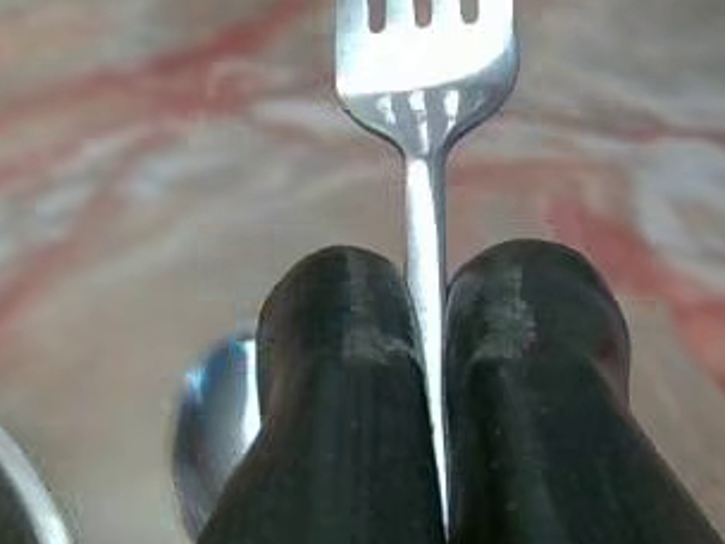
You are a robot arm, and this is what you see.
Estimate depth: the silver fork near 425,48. 124 millimeters
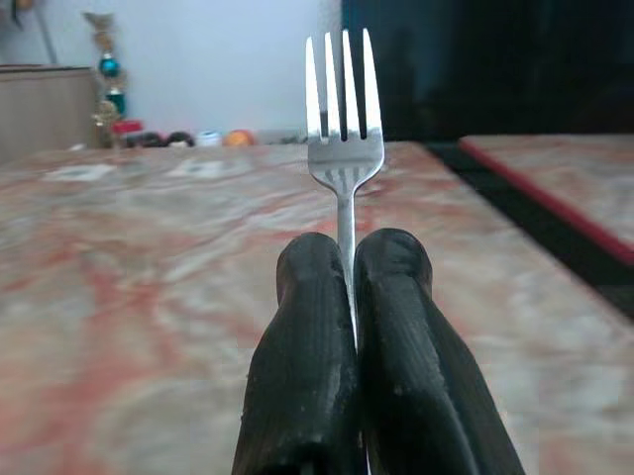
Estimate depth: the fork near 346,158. 125 millimeters
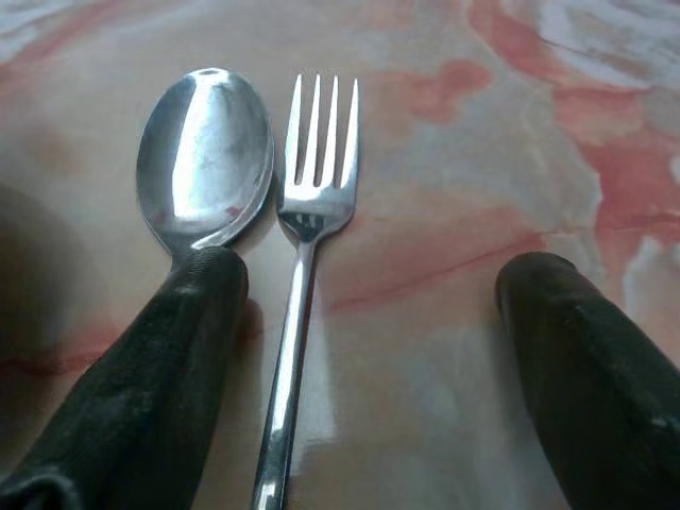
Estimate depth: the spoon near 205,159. 116 millimeters
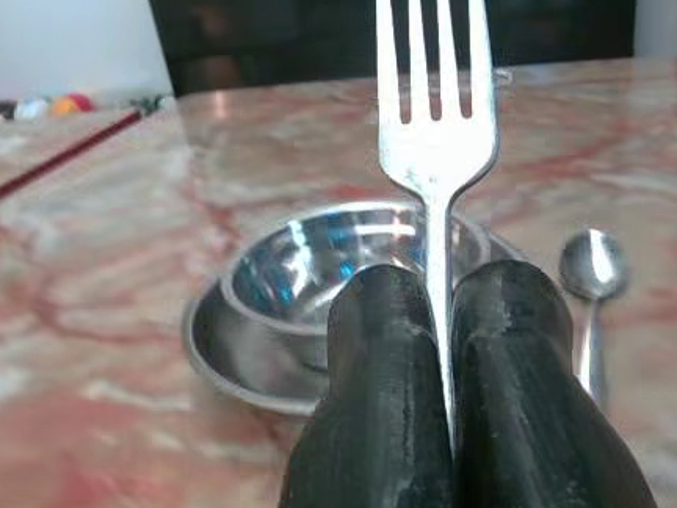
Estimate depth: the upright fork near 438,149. 118 millimeters
